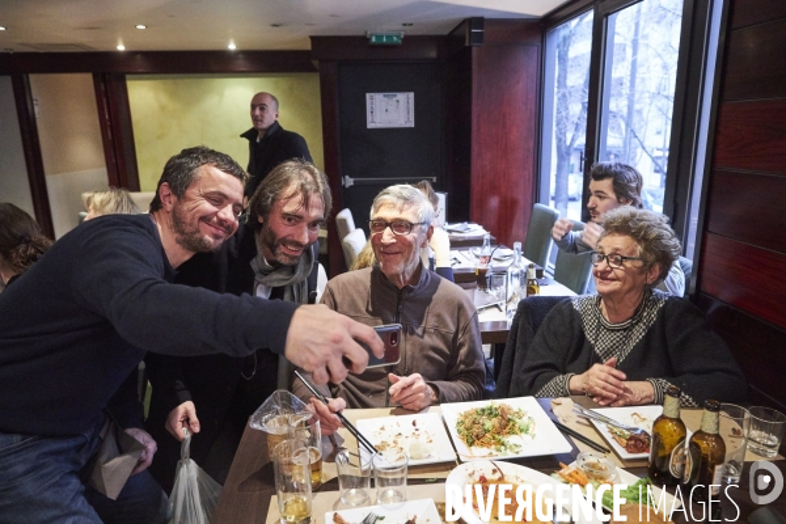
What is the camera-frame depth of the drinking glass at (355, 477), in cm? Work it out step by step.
Edges: (346, 448), (353, 507)
Actual size parallel to the image plane ≈ 11.6 cm
Apparent size = √((353 − 346)² + (507 − 448)²) = 59 px
Focal length ≈ 530 px
Distance from the camera = focal length × actual size / apparent size = 530 × 11.6 / 59 = 104.2 cm
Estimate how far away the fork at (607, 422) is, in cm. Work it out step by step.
Edges: (574, 408), (650, 437)
Actual size parallel to the image plane ≈ 20.0 cm
Apparent size = √((650 − 574)² + (437 − 408)²) = 81 px
Distance from the camera = focal length × actual size / apparent size = 530 × 20.0 / 81 = 130.9 cm
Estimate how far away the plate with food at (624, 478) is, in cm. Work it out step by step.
Edges: (557, 456), (675, 510)
Actual size parallel to the image plane ≈ 26.3 cm
Apparent size = √((675 − 557)² + (510 − 456)²) = 130 px
Distance from the camera = focal length × actual size / apparent size = 530 × 26.3 / 130 = 107.2 cm
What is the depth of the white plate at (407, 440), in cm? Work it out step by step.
Edges: (361, 433), (445, 427)
Actual size parallel to the image plane ≈ 20.5 cm
Apparent size = √((445 − 361)² + (433 − 427)²) = 84 px
Distance from the camera = focal length × actual size / apparent size = 530 × 20.5 / 84 = 129.3 cm
